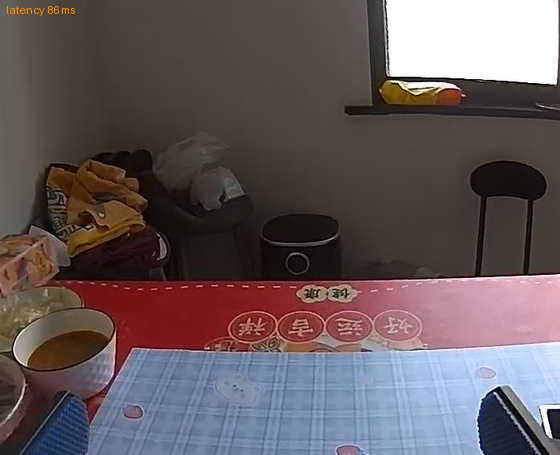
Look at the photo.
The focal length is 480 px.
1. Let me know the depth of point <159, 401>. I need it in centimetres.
57.0 centimetres
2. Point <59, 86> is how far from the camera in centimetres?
119.7 centimetres
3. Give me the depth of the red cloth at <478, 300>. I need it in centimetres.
73.8 centimetres
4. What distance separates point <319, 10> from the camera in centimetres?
133.9 centimetres
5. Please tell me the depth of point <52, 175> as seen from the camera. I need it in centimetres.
111.9 centimetres
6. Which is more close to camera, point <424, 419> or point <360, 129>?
Point <424, 419>
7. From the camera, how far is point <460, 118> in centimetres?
139.0 centimetres
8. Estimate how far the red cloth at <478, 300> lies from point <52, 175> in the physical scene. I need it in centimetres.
100.7 centimetres
